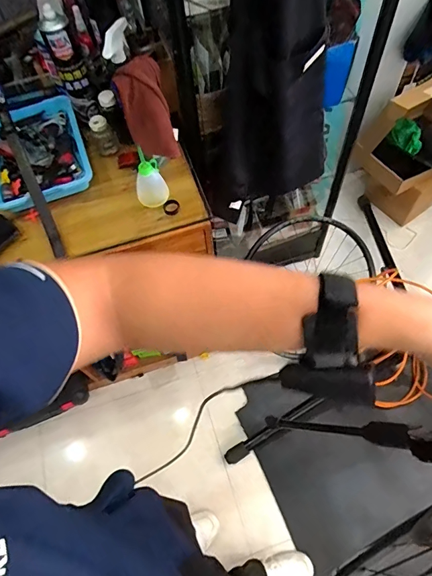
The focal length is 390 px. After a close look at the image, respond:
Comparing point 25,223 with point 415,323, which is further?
point 25,223

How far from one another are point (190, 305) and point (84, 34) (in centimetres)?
127.6

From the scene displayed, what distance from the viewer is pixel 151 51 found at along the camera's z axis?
0.98 meters

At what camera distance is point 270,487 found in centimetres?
129.8

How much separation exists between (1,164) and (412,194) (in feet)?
5.26

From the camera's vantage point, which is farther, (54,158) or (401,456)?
(401,456)

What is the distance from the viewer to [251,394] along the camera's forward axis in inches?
55.68

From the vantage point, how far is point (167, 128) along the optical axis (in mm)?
874

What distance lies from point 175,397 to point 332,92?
116.8 centimetres

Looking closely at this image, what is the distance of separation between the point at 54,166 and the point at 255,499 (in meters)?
1.18

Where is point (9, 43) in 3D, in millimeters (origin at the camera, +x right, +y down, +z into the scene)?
(-637, -753, 1203)

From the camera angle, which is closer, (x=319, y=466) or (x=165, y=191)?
(x=165, y=191)

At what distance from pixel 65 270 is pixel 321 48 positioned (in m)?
0.84

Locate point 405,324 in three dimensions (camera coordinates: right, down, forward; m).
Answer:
(0.126, 0.024, 0.259)

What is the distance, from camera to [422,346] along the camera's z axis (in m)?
0.26

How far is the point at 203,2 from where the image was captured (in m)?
0.79

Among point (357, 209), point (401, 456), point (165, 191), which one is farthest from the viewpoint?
point (357, 209)

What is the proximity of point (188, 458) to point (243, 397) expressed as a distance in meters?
0.28

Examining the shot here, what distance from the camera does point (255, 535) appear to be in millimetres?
1254

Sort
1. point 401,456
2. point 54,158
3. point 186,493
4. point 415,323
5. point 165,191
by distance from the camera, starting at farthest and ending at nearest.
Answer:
1. point 186,493
2. point 401,456
3. point 54,158
4. point 165,191
5. point 415,323

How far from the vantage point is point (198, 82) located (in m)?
0.94

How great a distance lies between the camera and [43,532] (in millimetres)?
214

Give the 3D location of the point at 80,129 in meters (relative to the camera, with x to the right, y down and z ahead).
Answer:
(-0.370, -0.435, 1.067)
